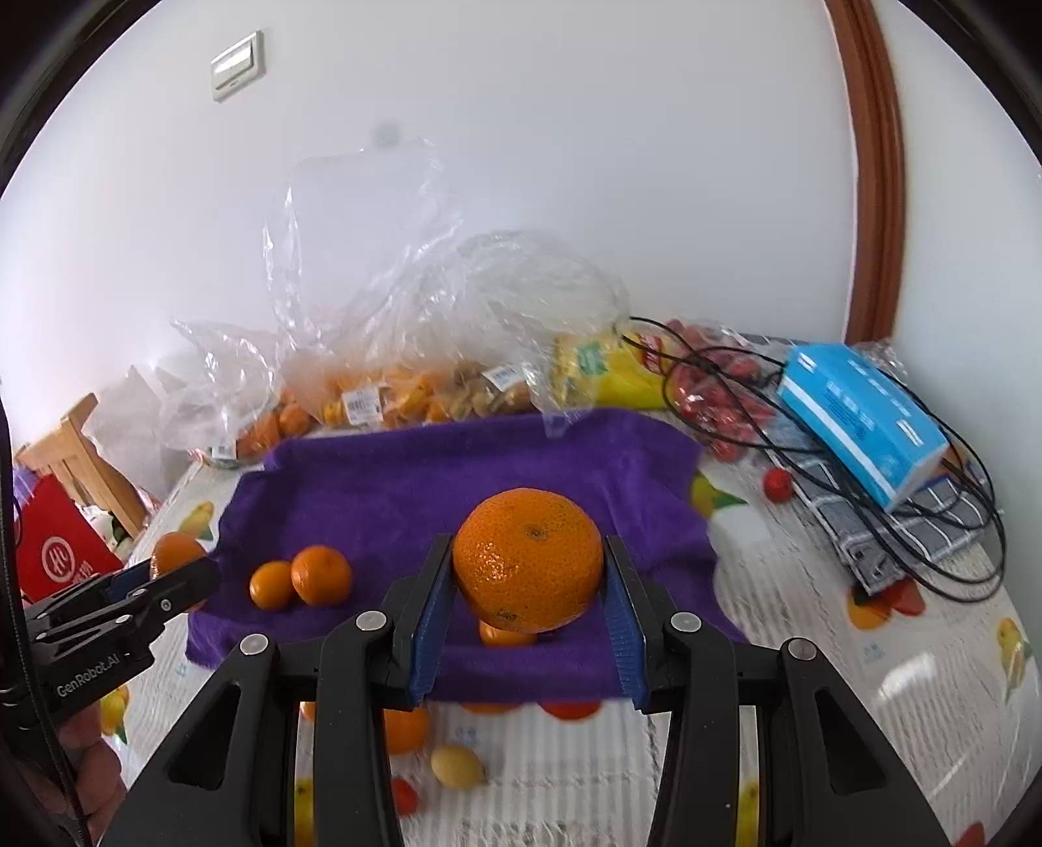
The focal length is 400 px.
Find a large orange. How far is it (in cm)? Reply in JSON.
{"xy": [526, 551], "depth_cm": 9.8}
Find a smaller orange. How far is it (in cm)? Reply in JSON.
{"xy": [320, 571], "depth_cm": 22.2}
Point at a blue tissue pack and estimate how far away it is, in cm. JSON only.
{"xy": [848, 398], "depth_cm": 23.7}
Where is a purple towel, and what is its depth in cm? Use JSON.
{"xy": [374, 498], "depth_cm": 32.2}
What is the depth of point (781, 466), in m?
0.273
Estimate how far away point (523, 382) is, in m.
0.375
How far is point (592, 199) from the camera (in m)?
0.378
